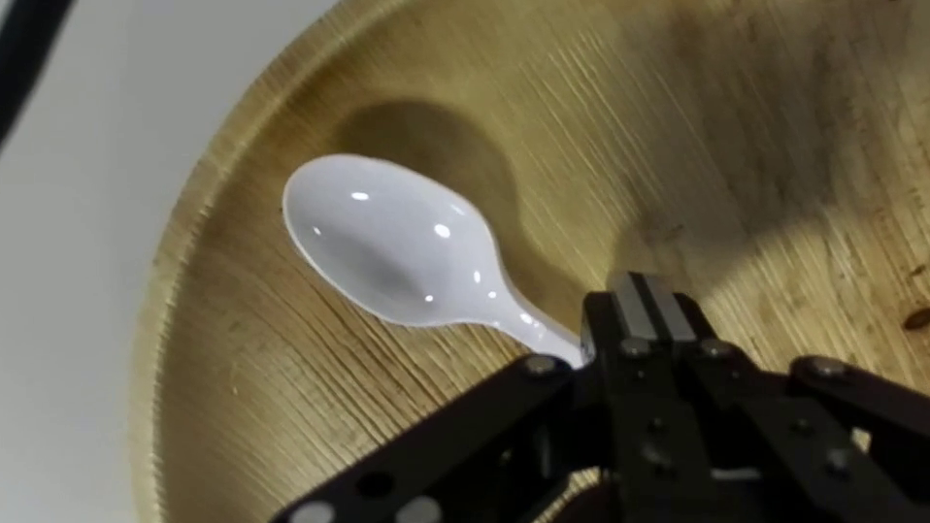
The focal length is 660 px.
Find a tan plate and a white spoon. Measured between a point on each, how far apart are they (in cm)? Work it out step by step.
Tan plate: pixel (553, 94), depth ≈ 17.3 cm
White spoon: pixel (394, 244), depth ≈ 17.3 cm
Offset in the image plane ≈ 5.7 cm
Depth offset = 17.3 − 17.3 = 0.0 cm
Total distance = √(offset in the image plane² + depth offset²) = √(5.7² + 0.0²) = 5.7 cm
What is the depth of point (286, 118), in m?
0.16
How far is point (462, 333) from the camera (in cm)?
17.9
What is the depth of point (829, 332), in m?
0.17
